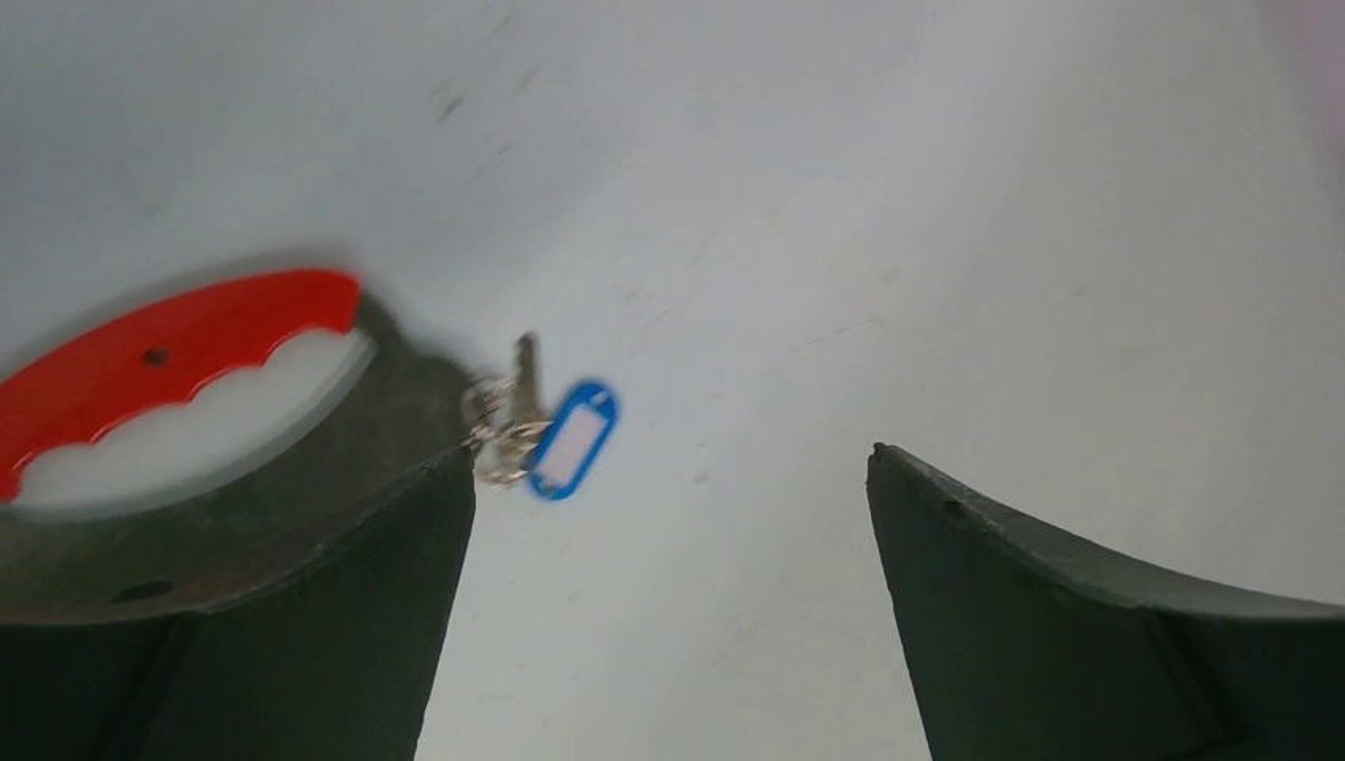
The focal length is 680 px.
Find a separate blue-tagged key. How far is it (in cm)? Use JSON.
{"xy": [576, 435], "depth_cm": 26.0}
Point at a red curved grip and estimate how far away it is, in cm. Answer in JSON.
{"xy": [141, 363], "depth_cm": 19.5}
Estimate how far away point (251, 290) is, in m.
0.21
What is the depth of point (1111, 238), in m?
0.41
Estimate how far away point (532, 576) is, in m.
0.26
